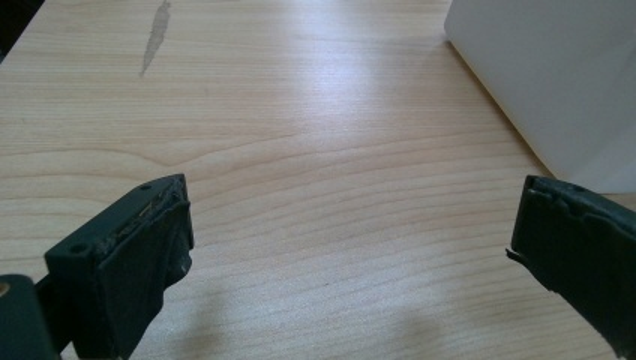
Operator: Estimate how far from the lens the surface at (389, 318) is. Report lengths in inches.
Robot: Somewhere near 4.4 in.
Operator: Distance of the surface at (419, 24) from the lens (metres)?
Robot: About 0.250 m.
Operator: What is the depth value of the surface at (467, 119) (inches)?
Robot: 7.3 in or so.
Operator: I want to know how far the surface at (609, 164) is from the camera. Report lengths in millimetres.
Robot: Roughly 134 mm from the viewpoint.
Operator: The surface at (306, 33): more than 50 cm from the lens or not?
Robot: no
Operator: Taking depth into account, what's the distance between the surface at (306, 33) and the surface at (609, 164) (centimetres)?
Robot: Around 18.2 cm, point to point.
